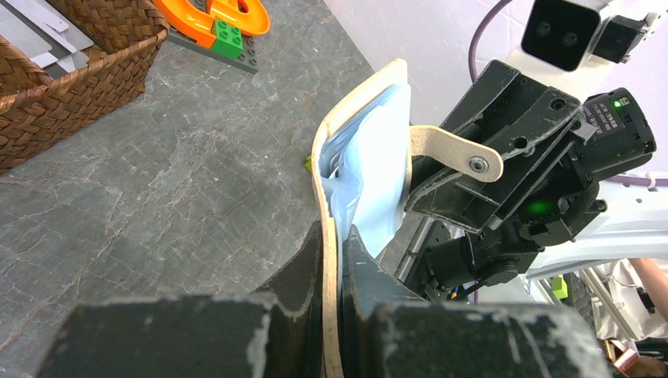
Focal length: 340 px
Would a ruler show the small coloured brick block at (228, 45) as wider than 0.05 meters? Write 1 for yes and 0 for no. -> 0
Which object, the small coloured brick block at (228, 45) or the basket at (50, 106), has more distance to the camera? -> The small coloured brick block sits farther back.
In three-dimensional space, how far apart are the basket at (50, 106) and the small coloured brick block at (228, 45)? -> Around 8.6 inches, point to point.
